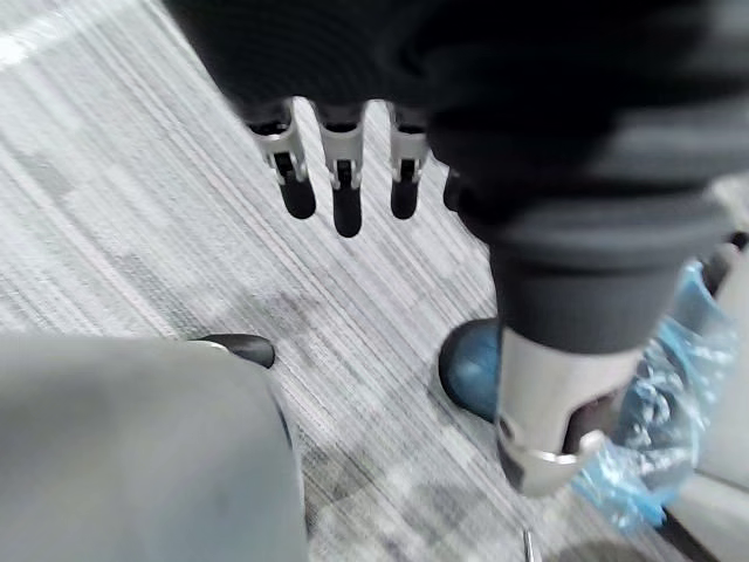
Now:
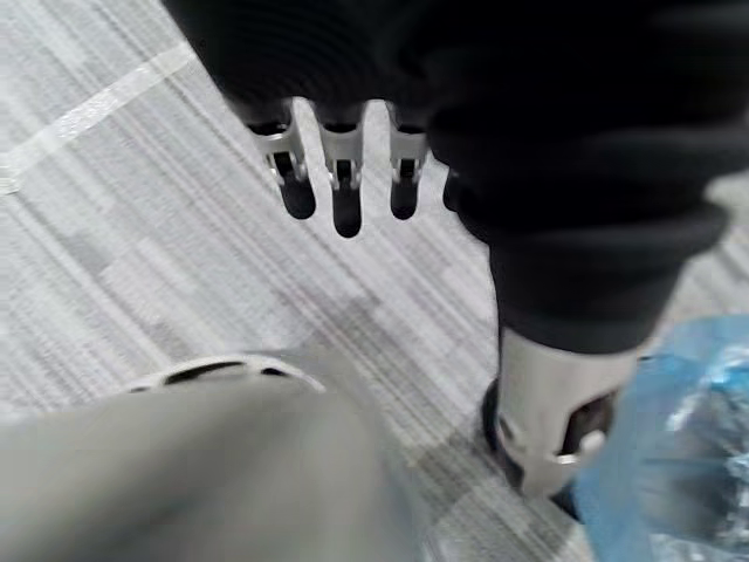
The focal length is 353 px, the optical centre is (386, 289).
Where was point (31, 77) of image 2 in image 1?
out of view
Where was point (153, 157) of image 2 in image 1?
[126, 82]
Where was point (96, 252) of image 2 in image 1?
[60, 174]
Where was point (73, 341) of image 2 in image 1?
[31, 265]
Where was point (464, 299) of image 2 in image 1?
[429, 258]
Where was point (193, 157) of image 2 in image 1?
[169, 88]
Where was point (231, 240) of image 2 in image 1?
[207, 178]
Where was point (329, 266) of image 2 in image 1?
hidden
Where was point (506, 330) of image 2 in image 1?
on the gripper
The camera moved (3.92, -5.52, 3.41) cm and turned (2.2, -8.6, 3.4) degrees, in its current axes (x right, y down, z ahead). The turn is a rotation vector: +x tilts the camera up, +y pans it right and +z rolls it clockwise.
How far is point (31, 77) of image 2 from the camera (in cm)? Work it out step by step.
Match in image 1: out of view, so can't triangulate
Estimated depth ~ 50.4 cm
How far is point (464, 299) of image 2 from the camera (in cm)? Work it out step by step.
Match in image 1: (429, 258)
Lens distortion: small
Without the rotation = (429, 258) rotated by (-2.2, 8.6, -3.4) degrees = (482, 267)
Parallax in y = 267 - 299 = -32 px
Pixels from centre = 267 - 289 = -22 px
Depth = (focal length * move down - pixels from centre * move ahead) / parallax = (353 * (-5.52) - (-22) * 3.41) / (-32) = (-1948.56 - (-75.02)) / (-32) = -1873.54 / (-32) = 58.5 cm
